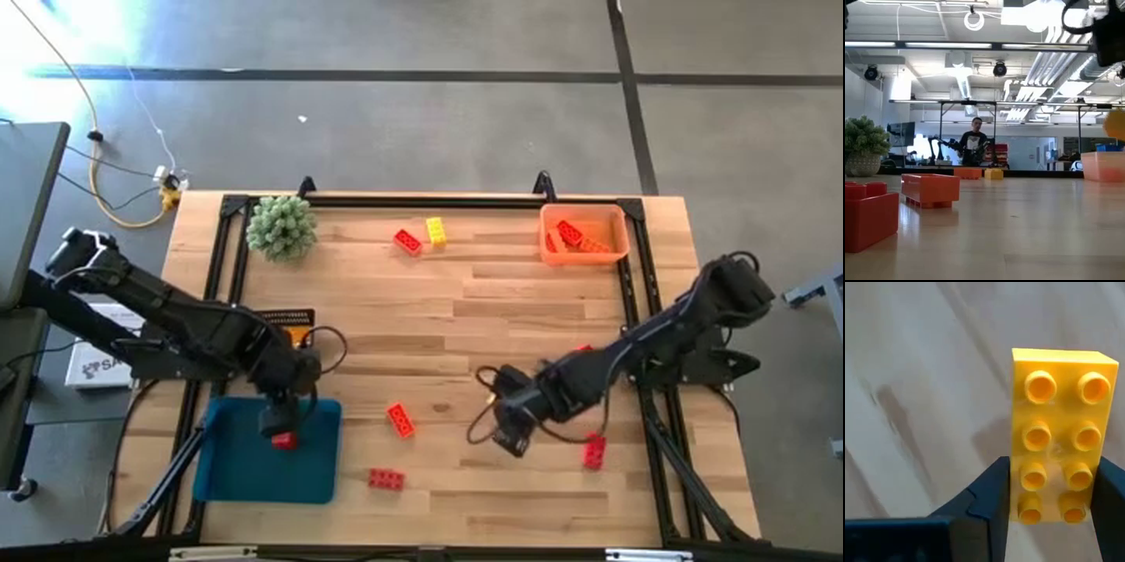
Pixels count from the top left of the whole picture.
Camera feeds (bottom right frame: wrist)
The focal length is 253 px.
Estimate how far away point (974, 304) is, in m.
0.164
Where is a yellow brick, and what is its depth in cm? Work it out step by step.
Location: (1064, 430)
Opposite edges: (1012, 435), (1104, 437)
Size in pixels = sqrt((1104 - 1012)^2 + (437 - 435)^2) = 92 px
Real size ≈ 2.9 cm
Depth = focal length * real size / size in pixels = 253 * 2.9 / 92 = 8.0 cm
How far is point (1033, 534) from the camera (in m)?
0.175
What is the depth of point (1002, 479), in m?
0.081
